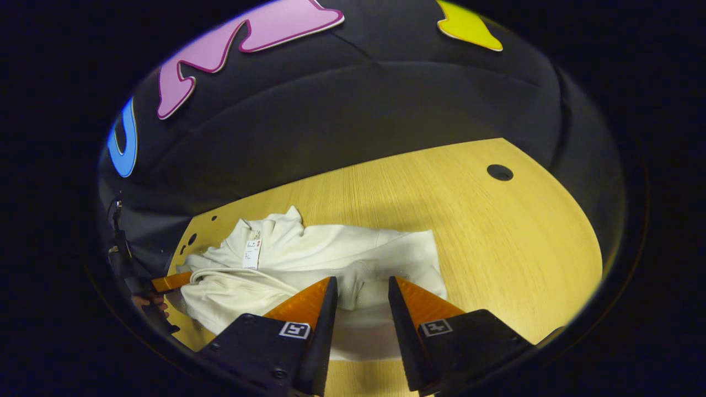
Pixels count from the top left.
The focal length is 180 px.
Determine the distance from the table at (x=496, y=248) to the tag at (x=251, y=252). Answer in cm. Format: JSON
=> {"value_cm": 38.3}
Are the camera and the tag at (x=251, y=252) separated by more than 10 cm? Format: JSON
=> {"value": true}
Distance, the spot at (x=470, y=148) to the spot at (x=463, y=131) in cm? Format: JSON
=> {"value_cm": 4.9}
